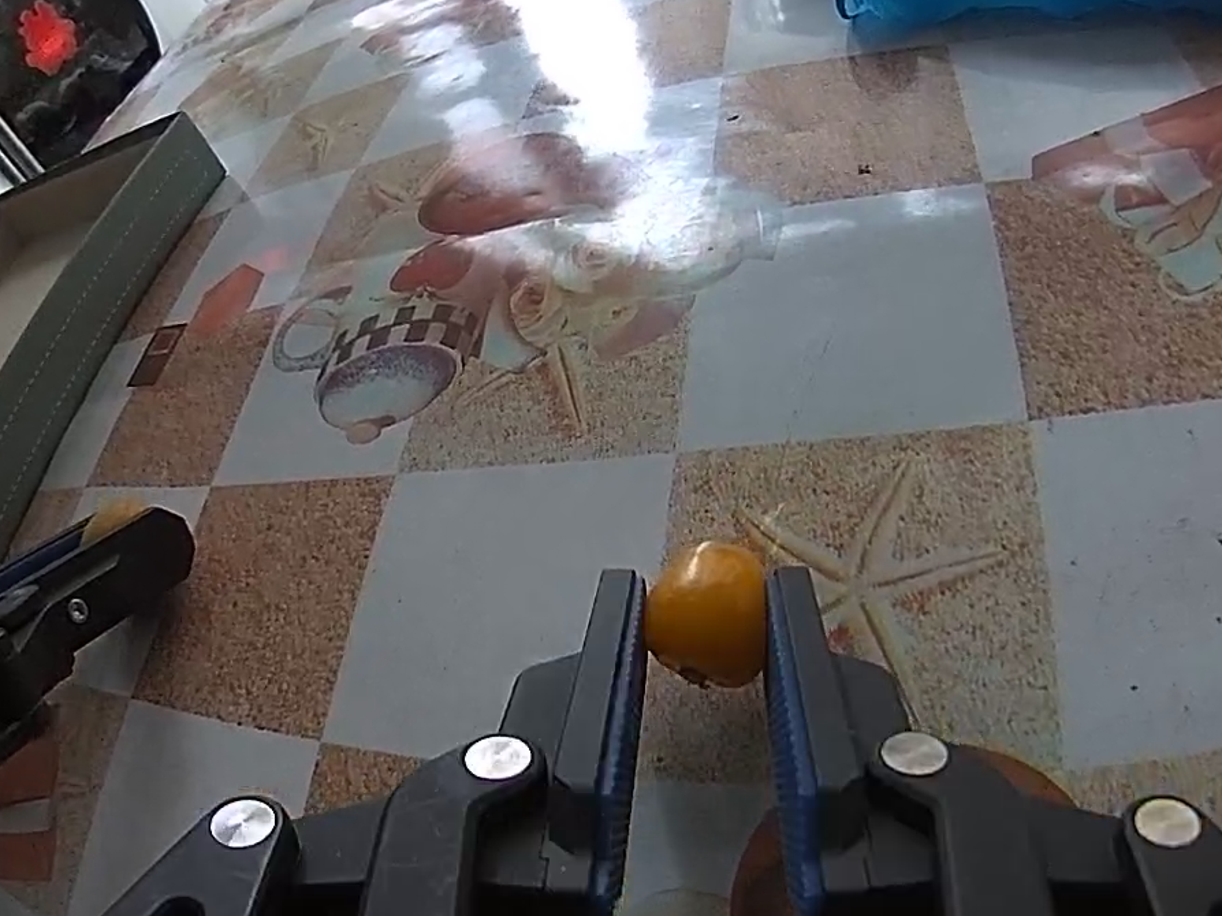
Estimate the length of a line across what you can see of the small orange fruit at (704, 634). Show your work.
True span: about 2.0 cm
Opposite edges: (704, 542), (704, 684)
Span in pixels = 684 - 542 = 142 px
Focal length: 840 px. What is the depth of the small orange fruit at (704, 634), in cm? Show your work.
Depth = focal length * true span / span in pixels = 840 * 2.0 / 142 = 11.8 cm
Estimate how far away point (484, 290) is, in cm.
20.8
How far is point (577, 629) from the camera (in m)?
0.145
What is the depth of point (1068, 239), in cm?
16.5
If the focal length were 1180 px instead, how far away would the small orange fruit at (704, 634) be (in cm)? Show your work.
Depth = focal length * true span / span in pixels = 1180 * 2.0 / 142 = 16.6 cm
